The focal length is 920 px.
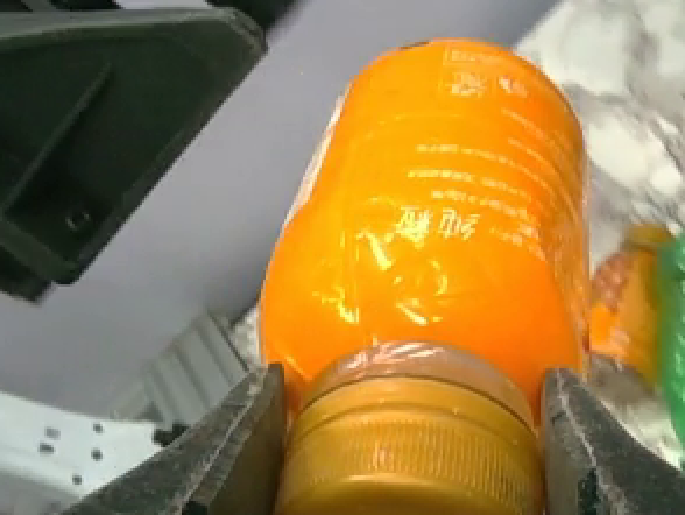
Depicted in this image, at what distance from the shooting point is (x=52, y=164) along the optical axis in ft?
0.765

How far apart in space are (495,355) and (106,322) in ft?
2.532

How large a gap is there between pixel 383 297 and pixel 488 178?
34mm

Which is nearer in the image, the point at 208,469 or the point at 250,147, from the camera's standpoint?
the point at 208,469

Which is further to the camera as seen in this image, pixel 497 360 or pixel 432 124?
pixel 432 124

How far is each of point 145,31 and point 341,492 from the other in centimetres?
12.6

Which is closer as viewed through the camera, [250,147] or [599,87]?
[599,87]

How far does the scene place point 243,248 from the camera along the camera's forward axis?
895mm

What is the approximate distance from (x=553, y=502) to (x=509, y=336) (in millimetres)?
30

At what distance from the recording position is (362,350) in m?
0.139

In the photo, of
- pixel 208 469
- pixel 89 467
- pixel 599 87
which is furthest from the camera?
pixel 599 87

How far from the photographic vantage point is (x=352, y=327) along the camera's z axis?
14.5 cm

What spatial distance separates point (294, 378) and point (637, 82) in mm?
663

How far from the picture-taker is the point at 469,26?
0.879 metres

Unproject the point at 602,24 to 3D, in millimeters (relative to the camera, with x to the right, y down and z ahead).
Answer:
(236, -212, 808)

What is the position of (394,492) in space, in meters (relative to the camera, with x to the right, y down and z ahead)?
(0.007, 0.030, 0.116)

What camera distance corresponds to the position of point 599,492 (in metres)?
0.092

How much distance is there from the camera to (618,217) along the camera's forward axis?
26.43 inches

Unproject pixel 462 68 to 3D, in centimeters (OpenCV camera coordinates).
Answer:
(2.6, -4.0, 19.5)

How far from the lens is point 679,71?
2.365ft

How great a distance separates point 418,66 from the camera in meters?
0.198

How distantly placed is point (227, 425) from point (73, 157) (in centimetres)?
13.2

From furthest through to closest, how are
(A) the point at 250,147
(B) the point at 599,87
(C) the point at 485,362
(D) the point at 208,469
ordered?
(A) the point at 250,147, (B) the point at 599,87, (C) the point at 485,362, (D) the point at 208,469
